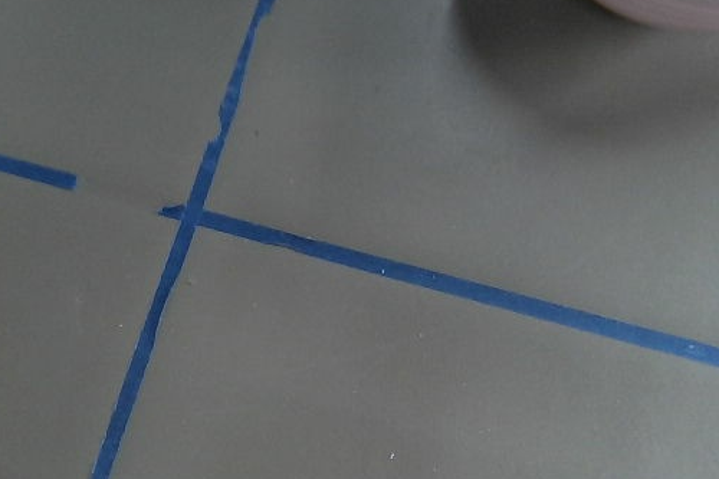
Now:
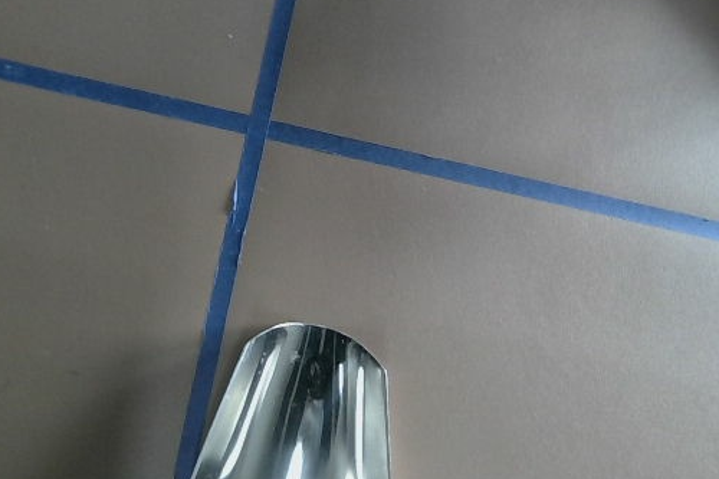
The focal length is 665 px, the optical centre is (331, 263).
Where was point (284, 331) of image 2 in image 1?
out of view
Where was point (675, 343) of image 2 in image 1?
out of view
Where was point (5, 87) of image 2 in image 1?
[695, 368]
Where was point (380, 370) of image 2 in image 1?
out of view
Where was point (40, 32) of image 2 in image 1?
out of view
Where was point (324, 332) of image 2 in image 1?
out of view
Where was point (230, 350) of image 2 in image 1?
out of view
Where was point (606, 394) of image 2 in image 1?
out of view
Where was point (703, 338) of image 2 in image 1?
out of view
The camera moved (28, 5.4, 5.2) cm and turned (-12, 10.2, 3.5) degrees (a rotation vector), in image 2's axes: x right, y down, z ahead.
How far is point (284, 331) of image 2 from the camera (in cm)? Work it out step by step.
Same point in image 1: out of view, so can't triangulate
Depth by eye ≈ 32.9 cm
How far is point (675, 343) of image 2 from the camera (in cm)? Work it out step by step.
Same point in image 1: out of view, so can't triangulate
Depth by eye ≈ 35.9 cm
